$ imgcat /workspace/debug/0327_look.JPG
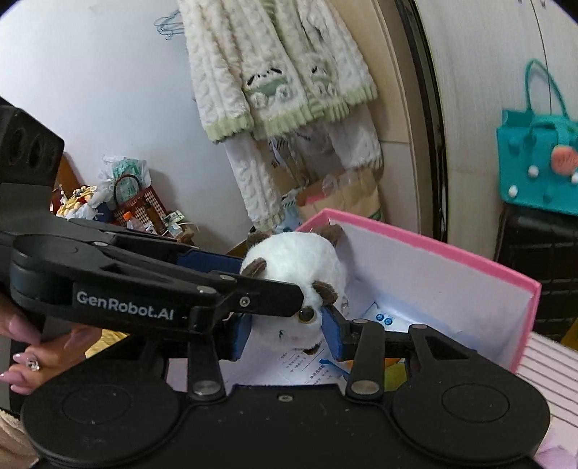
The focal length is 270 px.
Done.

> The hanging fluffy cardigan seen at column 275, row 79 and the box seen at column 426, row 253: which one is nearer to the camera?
box
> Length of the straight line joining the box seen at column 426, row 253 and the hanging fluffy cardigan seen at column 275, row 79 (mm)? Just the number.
666
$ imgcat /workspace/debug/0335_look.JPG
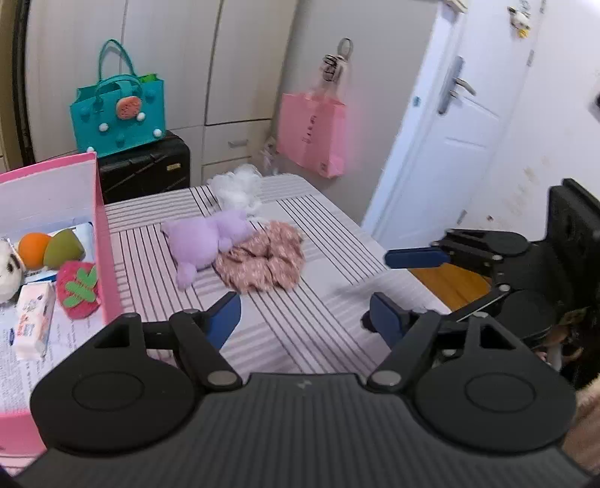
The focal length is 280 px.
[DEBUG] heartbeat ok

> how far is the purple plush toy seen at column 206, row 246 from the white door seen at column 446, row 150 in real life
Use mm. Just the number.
1025
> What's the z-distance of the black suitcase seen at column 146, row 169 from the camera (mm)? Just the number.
762
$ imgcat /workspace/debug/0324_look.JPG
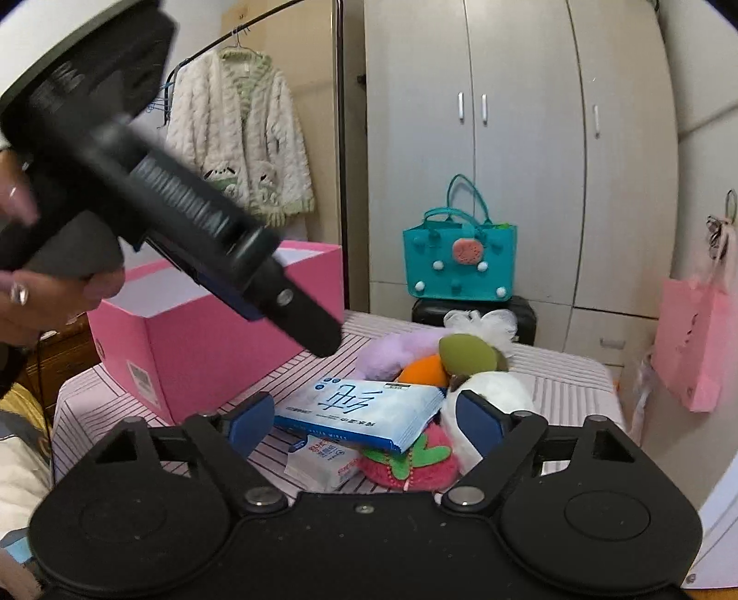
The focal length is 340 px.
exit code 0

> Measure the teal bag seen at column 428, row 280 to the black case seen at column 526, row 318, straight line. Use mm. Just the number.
294
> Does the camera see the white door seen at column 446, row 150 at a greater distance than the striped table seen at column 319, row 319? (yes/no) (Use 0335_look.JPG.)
yes
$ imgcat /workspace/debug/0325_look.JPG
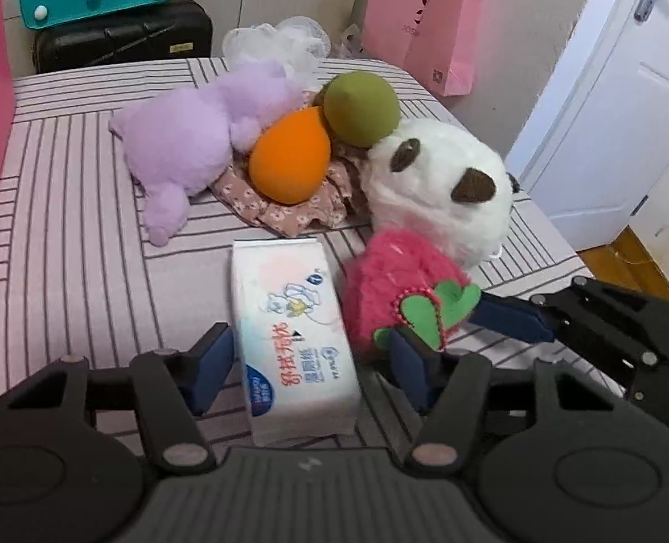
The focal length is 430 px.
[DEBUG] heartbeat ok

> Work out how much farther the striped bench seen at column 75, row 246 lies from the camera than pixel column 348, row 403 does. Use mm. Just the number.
27
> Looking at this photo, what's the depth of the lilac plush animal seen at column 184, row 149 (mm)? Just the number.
194
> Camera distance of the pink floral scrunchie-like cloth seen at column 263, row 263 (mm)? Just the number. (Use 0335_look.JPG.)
314
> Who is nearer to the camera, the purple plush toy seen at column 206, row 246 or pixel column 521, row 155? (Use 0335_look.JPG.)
purple plush toy seen at column 206, row 246
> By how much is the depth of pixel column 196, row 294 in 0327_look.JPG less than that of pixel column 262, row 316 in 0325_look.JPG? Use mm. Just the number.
81
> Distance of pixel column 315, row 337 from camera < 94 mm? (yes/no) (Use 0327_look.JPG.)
no
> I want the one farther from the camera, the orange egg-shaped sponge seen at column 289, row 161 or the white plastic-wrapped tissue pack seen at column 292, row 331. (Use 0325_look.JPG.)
orange egg-shaped sponge
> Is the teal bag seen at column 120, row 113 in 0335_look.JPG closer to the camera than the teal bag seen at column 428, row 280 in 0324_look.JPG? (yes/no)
yes
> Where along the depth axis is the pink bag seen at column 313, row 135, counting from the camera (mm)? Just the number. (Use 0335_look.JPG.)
980
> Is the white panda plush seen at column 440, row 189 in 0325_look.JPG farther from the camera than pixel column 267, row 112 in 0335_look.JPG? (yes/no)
no
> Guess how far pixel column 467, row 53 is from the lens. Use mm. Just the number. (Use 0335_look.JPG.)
693
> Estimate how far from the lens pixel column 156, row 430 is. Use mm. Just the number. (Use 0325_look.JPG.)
69
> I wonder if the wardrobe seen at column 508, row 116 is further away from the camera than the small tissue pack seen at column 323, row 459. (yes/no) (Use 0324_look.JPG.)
yes
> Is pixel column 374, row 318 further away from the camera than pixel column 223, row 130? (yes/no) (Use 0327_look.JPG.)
no
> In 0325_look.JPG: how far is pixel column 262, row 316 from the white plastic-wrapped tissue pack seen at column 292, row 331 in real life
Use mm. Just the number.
13
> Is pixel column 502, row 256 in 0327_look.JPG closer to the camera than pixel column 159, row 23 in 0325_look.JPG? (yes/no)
yes
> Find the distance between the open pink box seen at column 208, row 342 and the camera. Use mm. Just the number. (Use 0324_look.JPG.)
282
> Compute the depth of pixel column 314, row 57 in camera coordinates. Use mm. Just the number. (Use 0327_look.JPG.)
681
